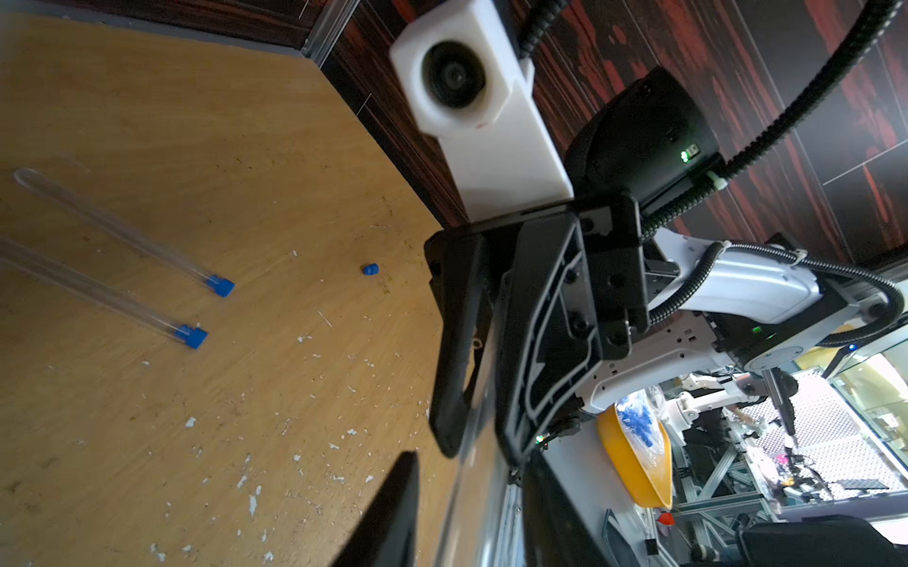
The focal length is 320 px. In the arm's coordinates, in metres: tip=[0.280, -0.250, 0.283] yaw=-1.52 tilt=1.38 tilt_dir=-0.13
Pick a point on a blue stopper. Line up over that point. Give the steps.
Blue stopper: pixel (192, 336)
Going straight down, the gripper lands at: (465, 467)
Gap right in the picture ≈ -0.092 m
Gap up in the picture ≈ 0.145 m
Picture right, in the arm's axes = (cos(yaw), sin(yaw)) = (cos(-1.52), sin(-1.52)) = (0.051, -0.999)
Picture up, in the arm's axes = (-sin(yaw), cos(yaw)) = (0.999, 0.051)
Move = gap right · picture right + gap up · picture up = -0.092 · (0.051, -0.999) + 0.145 · (0.999, 0.051) = (0.140, 0.099) m
Goal = tip + move = (0.280, -0.250) + (0.140, 0.099) = (0.420, -0.151) m
Length of the move = √(0.140² + 0.099²) = 0.171 m
Lined up before moving (within 0.02 m)? 0.171 ≥ 0.02, so no
